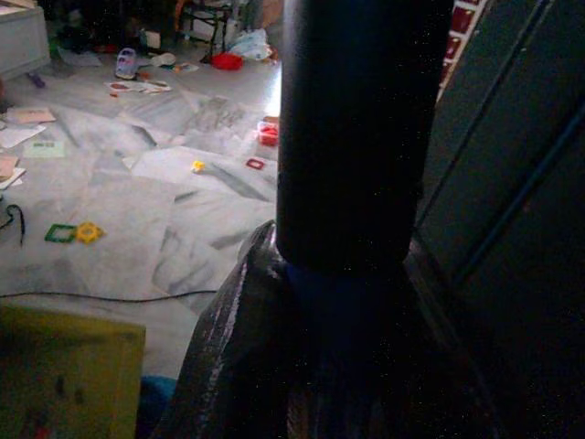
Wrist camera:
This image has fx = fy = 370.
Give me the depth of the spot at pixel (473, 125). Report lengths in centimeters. About 32.2 cm
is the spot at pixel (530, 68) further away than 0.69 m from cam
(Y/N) N
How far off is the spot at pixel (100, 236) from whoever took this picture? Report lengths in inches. About 47.0 in
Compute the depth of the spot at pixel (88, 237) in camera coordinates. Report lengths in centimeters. About 117.9 cm
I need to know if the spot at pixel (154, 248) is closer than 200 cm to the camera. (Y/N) Y
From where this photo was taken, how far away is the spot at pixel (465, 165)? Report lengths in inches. About 13.6 in
